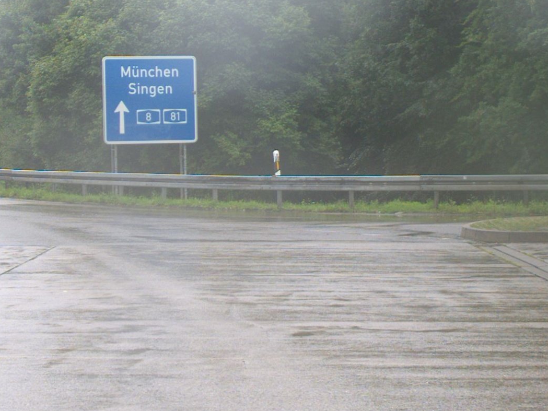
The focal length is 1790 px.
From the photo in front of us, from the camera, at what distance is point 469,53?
198 feet

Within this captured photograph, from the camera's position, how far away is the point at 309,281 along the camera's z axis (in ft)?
60.4

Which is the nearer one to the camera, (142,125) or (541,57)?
(142,125)

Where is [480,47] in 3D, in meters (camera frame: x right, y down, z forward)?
(6.58, -5.00, 57.24)

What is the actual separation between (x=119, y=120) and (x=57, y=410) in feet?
121

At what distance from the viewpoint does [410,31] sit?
218ft

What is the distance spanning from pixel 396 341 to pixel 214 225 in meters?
34.3

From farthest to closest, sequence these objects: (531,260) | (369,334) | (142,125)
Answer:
(142,125)
(531,260)
(369,334)

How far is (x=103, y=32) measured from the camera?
5165 centimetres

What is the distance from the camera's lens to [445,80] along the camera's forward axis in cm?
5805

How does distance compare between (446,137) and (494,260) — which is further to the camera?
(446,137)

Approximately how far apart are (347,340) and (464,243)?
12.5m

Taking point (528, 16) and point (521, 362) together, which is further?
point (528, 16)

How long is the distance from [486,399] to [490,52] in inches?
1892

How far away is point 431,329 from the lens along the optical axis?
13.9m

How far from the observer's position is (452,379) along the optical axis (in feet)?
36.5

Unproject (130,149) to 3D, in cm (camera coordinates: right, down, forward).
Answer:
(-421, -162, 5237)

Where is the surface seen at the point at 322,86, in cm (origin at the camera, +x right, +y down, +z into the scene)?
(139, -340, 5160)

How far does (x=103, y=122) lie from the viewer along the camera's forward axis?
52.6m

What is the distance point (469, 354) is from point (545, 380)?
1.19 m

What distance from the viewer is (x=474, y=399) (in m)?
10.4

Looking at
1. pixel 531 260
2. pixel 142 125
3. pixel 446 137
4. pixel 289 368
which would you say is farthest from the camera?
pixel 446 137

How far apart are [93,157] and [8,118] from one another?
24.1 metres
